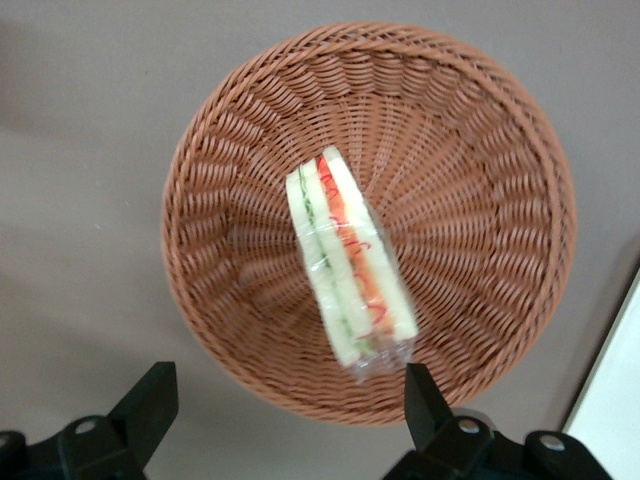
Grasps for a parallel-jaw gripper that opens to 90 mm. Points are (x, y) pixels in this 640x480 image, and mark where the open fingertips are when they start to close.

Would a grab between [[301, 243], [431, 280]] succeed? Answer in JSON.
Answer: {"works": false, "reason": "slips"}

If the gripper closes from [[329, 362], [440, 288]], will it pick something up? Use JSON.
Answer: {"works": true}

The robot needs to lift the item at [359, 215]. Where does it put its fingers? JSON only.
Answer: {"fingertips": [[315, 315], [410, 269]]}

